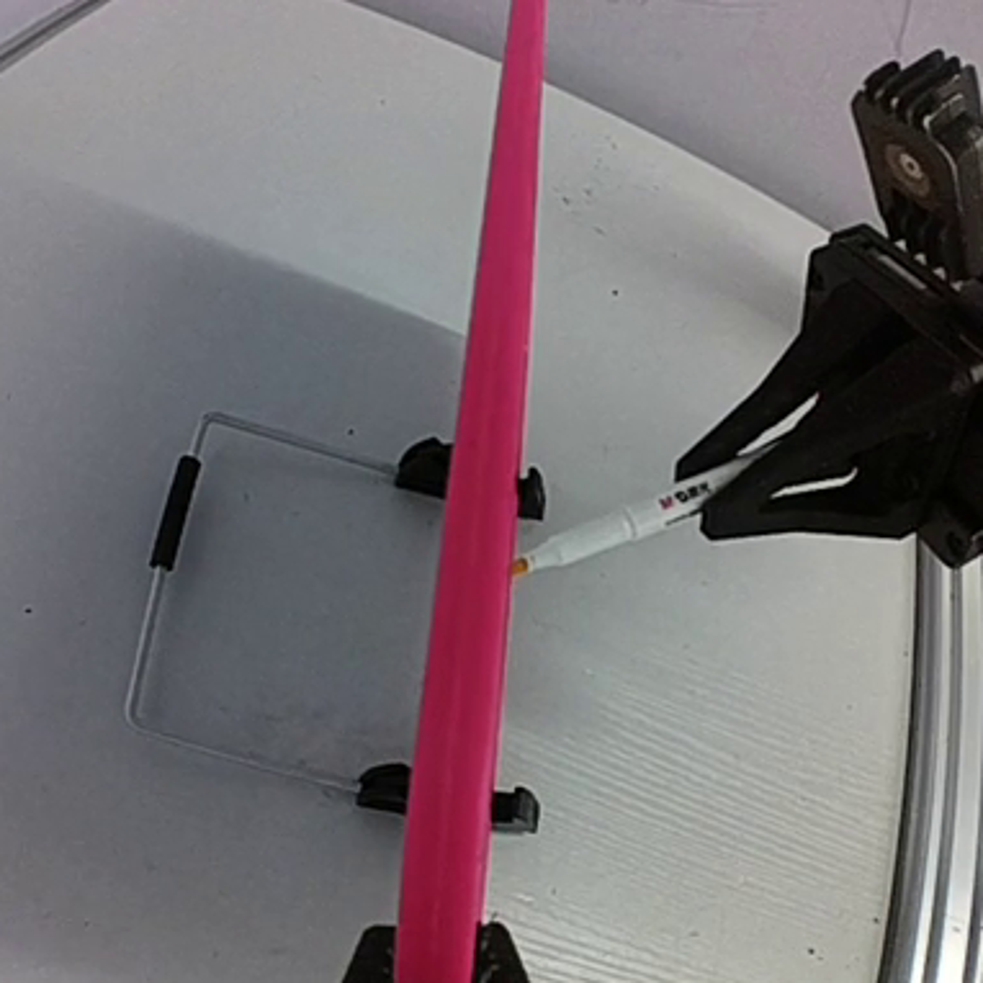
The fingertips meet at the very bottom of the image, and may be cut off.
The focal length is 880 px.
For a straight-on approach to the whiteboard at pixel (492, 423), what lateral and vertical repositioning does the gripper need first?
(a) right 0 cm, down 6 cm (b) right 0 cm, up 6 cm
(b) right 0 cm, up 6 cm
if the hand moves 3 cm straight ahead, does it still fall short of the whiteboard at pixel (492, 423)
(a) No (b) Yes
(a) No
